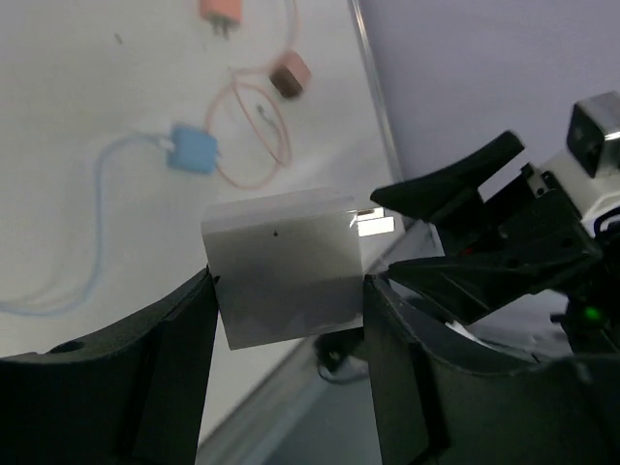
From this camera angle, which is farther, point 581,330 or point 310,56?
point 310,56

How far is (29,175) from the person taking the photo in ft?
1.031

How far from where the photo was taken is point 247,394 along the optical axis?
0.493 meters

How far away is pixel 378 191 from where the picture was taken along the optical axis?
31.7 cm

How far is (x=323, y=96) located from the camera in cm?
56.1

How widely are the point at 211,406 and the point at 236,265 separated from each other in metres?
0.386

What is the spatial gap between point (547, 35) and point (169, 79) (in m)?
0.504

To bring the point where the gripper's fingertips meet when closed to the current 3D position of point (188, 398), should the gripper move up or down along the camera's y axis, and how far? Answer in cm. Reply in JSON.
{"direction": "down", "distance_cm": 2.8}

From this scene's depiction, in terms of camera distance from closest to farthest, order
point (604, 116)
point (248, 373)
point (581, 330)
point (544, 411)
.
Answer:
point (544, 411)
point (604, 116)
point (581, 330)
point (248, 373)

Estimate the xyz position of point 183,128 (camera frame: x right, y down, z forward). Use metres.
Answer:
(-0.127, -0.109, 0.385)

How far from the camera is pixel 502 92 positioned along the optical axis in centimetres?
58.7

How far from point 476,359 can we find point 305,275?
0.253 ft

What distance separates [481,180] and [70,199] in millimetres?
358

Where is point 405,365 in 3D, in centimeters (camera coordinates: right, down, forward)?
(2.1, 2.8, 8.0)

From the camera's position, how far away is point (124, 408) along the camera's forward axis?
0.226ft

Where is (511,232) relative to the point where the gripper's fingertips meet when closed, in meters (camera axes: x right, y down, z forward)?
(0.156, -0.020, 0.130)

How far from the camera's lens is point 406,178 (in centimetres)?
78.0

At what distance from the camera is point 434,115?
0.676m

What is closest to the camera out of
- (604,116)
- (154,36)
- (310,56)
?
(604,116)

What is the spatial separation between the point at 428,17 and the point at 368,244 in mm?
379

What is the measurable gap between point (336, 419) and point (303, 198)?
0.579m

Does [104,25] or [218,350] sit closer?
[104,25]

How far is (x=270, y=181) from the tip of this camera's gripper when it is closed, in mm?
364

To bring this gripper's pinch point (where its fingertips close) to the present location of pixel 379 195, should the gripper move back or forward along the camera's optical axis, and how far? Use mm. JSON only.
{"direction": "forward", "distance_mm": 168}

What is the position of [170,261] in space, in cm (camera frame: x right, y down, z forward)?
(-14.8, 2.8, 40.8)

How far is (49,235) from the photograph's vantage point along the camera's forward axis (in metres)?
0.327

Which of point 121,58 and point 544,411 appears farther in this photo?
point 121,58
